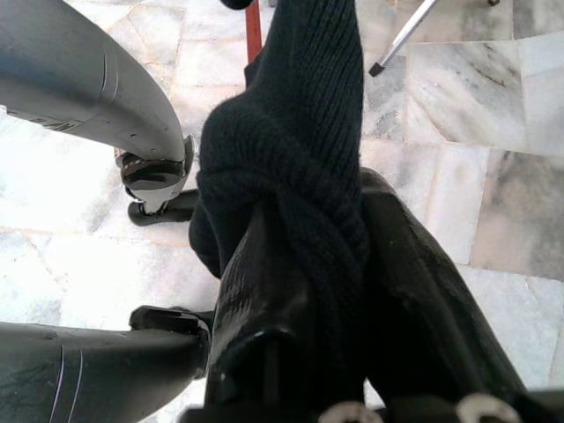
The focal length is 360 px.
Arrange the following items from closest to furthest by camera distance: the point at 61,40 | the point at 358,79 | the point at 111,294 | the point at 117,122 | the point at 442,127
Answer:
the point at 358,79, the point at 61,40, the point at 117,122, the point at 111,294, the point at 442,127

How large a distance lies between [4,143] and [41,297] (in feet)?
1.272

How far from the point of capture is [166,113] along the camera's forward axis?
37.7 centimetres

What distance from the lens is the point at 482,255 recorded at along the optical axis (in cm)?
79.7

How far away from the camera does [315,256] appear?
5.6 centimetres

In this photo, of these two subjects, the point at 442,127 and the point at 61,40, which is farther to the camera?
the point at 442,127

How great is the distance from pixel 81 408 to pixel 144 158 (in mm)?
265

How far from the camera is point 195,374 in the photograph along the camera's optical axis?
14.95 inches

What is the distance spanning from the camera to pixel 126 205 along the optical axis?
794mm

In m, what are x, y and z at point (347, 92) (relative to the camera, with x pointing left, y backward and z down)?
(-0.012, -0.065, -0.021)

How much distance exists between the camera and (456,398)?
0.209 ft

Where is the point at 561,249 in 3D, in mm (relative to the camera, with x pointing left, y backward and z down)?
(-637, -806, 95)

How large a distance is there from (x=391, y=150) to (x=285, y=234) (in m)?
0.854

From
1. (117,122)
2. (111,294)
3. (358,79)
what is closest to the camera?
(358,79)

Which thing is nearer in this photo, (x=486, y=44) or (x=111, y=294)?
(x=111, y=294)

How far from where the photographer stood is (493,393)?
0.064 m

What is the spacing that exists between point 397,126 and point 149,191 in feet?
2.098

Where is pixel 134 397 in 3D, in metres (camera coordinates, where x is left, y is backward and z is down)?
(0.119, -0.284, 0.152)

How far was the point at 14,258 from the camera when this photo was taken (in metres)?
0.756

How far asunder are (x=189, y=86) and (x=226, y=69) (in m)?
0.105

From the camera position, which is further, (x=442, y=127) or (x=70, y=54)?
(x=442, y=127)

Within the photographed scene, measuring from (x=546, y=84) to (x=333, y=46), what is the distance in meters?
1.144

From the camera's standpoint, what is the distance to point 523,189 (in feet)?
2.772
